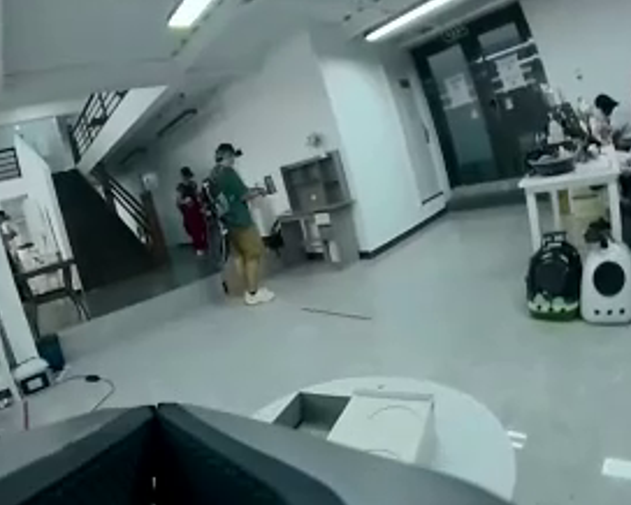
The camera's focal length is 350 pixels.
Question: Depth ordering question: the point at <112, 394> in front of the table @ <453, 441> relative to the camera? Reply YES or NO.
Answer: NO

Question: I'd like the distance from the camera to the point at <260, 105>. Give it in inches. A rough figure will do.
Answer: I'd estimate 171 inches.

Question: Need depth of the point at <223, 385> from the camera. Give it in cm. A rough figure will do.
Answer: I'd estimate 205 centimeters.

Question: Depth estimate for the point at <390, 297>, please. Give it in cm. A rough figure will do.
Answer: The camera is 296 centimeters from the point at <390, 297>.

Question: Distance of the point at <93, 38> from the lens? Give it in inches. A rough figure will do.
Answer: The depth is 89 inches.

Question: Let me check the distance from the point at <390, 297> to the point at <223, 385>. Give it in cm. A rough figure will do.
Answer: Somewhere around 151 centimeters.

